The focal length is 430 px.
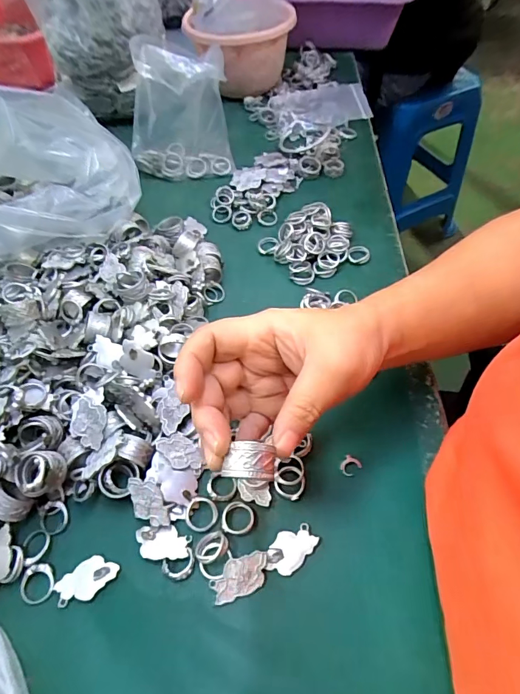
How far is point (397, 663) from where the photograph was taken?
24.7 cm

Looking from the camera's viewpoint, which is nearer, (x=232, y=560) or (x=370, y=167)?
(x=232, y=560)

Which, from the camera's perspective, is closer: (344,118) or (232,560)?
(232,560)

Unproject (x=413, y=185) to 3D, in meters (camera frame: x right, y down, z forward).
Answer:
(0.511, -0.537, 1.425)

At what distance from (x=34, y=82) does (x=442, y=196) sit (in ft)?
3.520

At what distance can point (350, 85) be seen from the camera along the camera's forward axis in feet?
1.884

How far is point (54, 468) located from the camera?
0.287 meters

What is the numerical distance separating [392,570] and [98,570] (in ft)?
0.619

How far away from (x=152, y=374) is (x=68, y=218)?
0.173 m

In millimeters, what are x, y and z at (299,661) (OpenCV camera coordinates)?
(23, 183, 250)

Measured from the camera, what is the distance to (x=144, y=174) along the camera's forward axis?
1.717 feet

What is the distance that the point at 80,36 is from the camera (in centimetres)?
49.2

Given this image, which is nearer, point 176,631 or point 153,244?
point 176,631

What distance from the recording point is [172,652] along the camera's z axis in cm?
25.2

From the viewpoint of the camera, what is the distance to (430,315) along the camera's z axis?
279 mm

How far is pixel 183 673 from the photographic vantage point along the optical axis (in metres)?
0.246

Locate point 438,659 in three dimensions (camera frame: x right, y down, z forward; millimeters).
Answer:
(103, 180, 247)

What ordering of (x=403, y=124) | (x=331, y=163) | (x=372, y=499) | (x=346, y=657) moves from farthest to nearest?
(x=403, y=124), (x=331, y=163), (x=372, y=499), (x=346, y=657)

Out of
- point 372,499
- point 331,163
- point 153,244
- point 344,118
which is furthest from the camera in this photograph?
point 344,118

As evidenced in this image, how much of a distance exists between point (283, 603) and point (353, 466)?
101 mm

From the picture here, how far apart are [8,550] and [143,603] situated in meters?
0.095

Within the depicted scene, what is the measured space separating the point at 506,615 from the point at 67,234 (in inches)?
16.61

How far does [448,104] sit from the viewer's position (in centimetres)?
100.2
